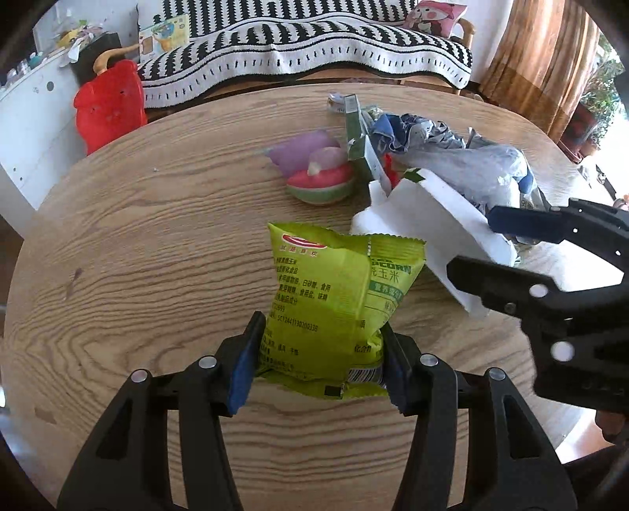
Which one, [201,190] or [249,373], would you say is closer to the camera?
[249,373]

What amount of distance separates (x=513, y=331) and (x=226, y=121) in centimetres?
37.9

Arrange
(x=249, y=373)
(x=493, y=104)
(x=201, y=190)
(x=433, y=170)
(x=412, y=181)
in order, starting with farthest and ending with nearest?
(x=493, y=104) > (x=201, y=190) > (x=433, y=170) > (x=412, y=181) > (x=249, y=373)

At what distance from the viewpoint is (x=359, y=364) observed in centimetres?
8.2

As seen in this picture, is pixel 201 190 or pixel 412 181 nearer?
pixel 412 181

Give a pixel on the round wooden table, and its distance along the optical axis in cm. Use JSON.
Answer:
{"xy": [137, 275], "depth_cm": 15.9}

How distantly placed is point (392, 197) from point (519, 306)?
103 millimetres

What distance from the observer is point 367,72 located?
2.415 feet

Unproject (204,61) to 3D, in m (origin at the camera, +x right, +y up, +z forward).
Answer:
(-0.387, 0.667, 0.570)

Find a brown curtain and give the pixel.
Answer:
[550, 63]

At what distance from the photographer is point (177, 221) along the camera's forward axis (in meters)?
0.185

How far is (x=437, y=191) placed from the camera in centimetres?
13.9

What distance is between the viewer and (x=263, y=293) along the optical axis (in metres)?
0.154

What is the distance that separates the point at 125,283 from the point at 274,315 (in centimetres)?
15.9

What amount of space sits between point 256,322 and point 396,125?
186 mm

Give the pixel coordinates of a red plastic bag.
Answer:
(110, 102)

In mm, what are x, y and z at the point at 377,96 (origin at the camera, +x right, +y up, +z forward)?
(91, 234, 297)

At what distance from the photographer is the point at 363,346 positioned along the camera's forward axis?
0.081 meters

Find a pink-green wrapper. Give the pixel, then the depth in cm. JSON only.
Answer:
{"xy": [320, 180], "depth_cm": 16.2}

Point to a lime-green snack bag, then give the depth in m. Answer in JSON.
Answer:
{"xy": [334, 298], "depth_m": 0.085}

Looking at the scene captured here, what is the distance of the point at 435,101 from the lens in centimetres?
30.7

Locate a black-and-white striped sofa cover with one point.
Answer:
[307, 43]

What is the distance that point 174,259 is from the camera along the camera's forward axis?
0.167 m
